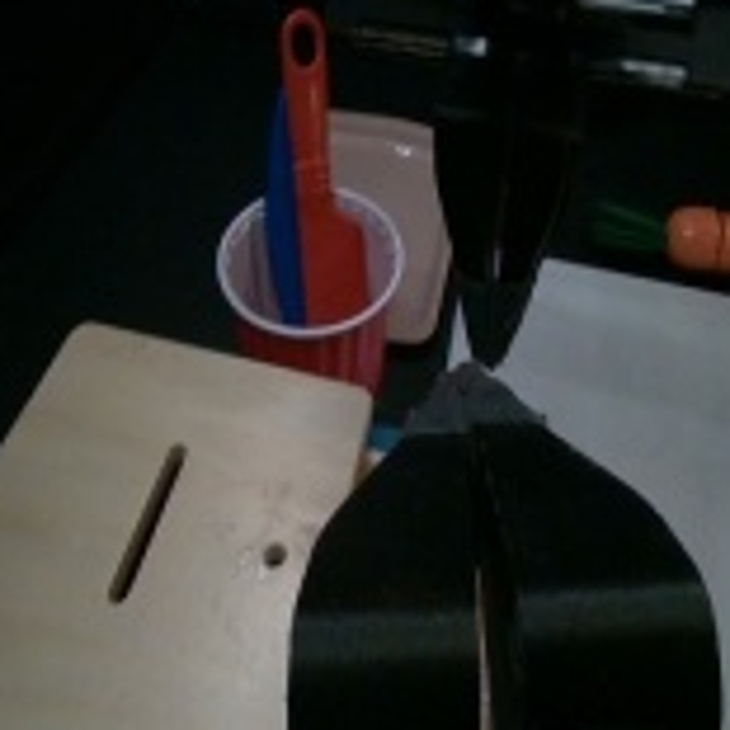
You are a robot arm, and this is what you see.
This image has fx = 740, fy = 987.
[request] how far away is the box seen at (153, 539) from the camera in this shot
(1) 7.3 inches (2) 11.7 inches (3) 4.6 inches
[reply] 2
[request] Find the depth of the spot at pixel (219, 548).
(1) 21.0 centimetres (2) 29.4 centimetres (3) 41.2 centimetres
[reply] 2
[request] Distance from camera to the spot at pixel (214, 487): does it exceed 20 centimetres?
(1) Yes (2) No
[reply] 1
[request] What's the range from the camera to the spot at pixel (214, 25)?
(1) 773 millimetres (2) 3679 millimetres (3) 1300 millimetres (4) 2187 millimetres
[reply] 1
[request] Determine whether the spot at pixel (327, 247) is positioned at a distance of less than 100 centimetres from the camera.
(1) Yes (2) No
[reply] 1
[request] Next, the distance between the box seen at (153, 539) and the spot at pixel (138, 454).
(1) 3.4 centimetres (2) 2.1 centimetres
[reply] 1
